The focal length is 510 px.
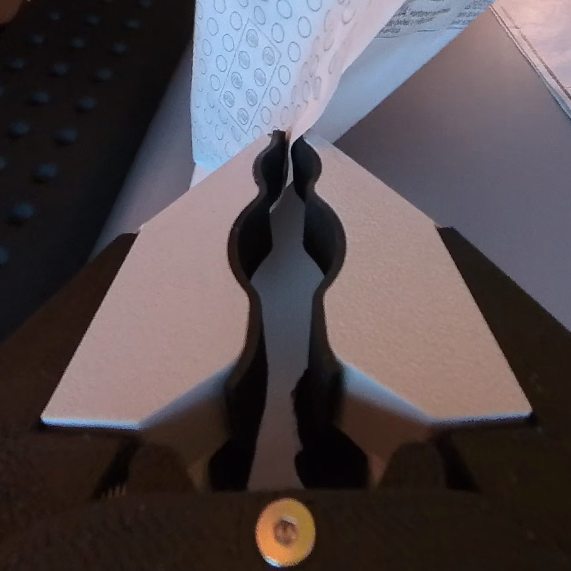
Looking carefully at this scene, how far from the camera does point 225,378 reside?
0.242ft

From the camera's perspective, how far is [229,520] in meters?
0.057

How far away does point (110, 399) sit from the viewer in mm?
72

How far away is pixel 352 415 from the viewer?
0.077 m

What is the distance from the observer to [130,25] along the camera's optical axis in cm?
26.5

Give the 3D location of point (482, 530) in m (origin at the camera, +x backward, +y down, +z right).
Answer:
(-0.056, 0.023, 0.020)

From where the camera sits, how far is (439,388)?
0.072 metres

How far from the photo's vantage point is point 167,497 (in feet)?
0.194

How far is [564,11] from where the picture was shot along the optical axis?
303mm

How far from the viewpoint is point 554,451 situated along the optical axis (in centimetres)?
6.6
